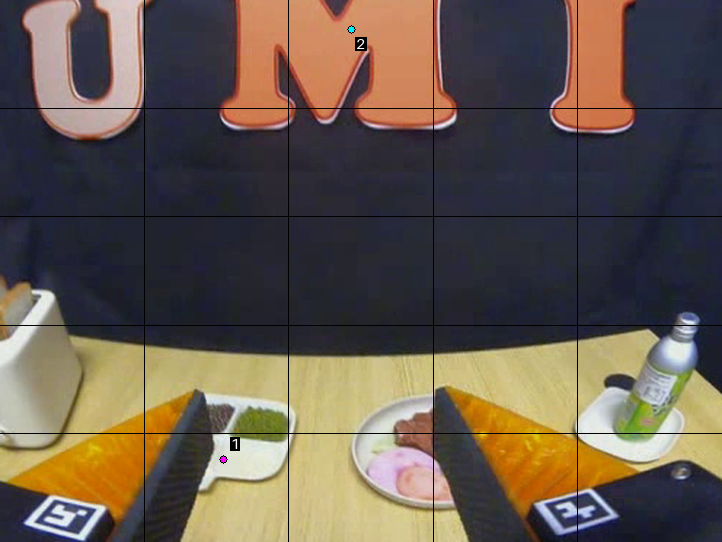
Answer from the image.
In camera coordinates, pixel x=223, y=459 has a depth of 501 millimetres.
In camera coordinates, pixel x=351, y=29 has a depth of 620 millimetres.
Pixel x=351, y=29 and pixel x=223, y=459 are 687 millimetres apart.
